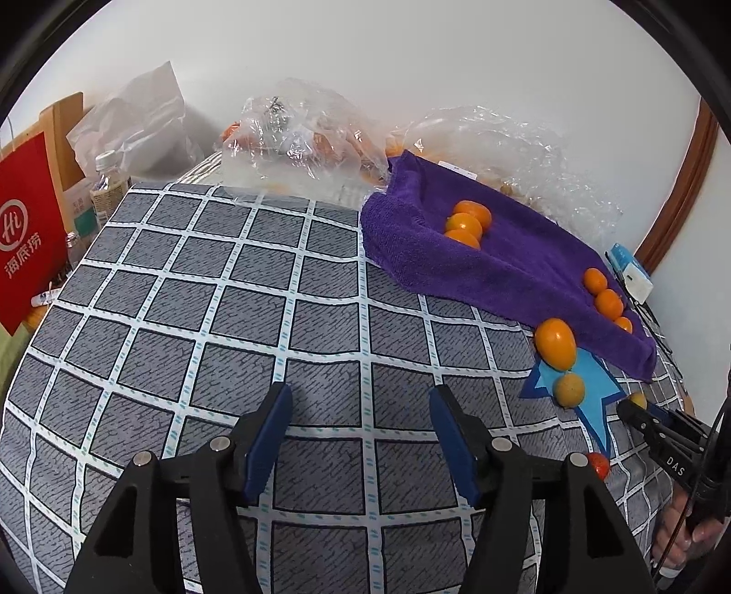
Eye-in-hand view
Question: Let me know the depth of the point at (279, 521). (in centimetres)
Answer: 8.1

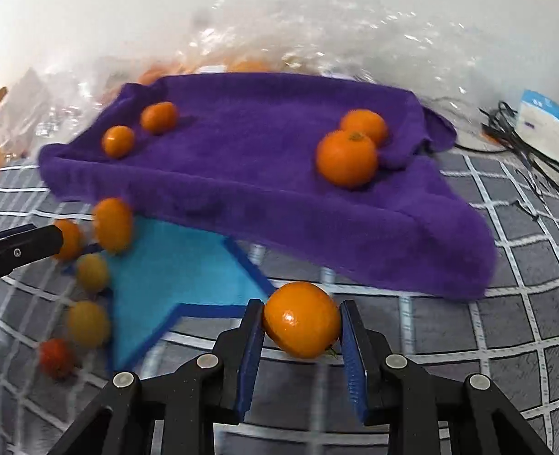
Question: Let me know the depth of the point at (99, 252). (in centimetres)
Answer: 17.4

